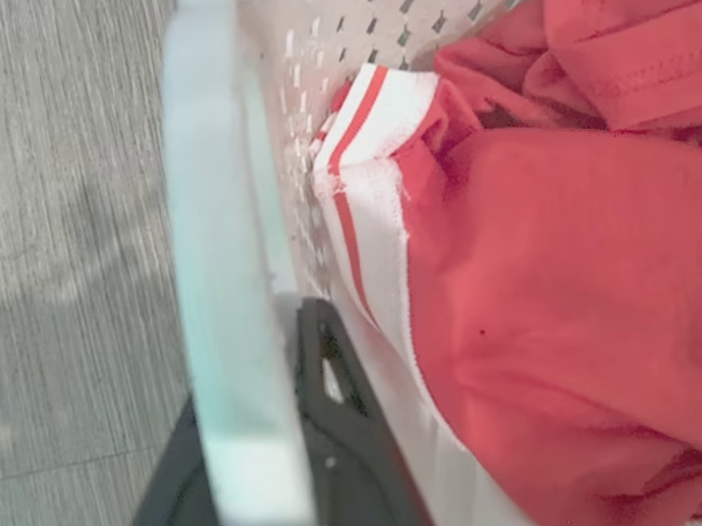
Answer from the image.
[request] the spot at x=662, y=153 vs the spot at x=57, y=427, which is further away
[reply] The spot at x=57, y=427.
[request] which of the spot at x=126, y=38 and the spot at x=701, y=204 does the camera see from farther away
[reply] The spot at x=126, y=38.
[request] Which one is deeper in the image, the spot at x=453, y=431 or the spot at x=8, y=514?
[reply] The spot at x=8, y=514.
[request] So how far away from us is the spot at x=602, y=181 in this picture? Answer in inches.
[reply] ~7.2 inches.
